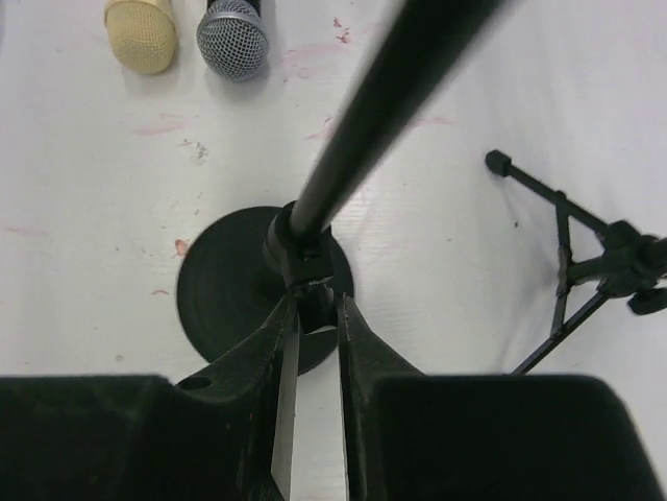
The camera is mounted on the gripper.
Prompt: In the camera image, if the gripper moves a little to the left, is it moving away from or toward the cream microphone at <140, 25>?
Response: toward

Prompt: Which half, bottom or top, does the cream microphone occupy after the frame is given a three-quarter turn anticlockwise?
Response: top

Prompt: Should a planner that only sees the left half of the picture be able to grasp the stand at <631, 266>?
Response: no

